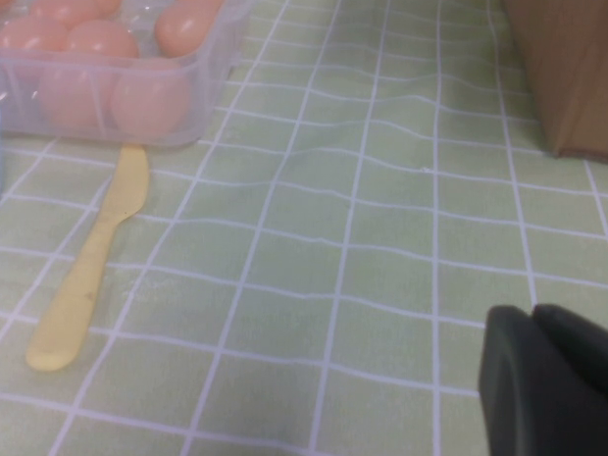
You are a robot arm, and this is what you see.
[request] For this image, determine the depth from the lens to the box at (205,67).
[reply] 356 mm
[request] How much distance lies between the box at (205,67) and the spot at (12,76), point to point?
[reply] 110 mm
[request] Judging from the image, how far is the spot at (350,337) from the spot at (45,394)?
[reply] 127 mm
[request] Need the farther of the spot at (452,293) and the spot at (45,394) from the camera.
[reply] The spot at (452,293)
